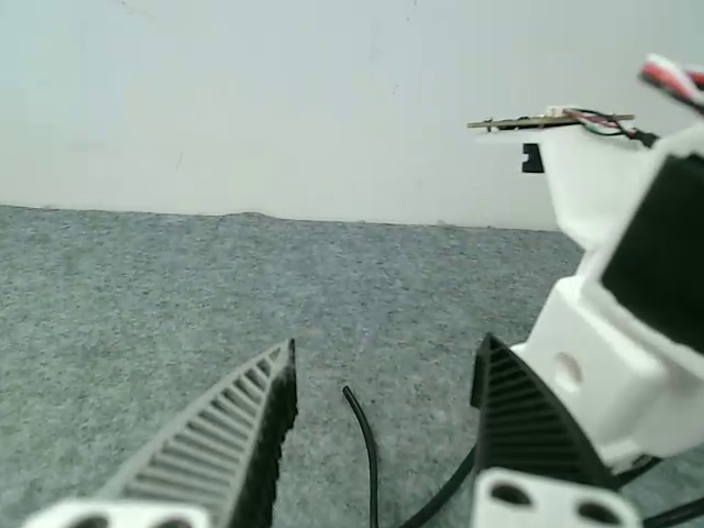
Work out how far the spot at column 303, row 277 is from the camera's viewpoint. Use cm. Roughly 39.6 centimetres
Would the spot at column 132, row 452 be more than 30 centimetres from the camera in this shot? No
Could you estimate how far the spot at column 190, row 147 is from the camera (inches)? Roughly 17.4 inches
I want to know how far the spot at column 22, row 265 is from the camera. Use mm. Roughly 394 millimetres
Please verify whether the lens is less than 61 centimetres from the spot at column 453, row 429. Yes
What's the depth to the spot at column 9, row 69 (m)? Roughly 0.404 metres
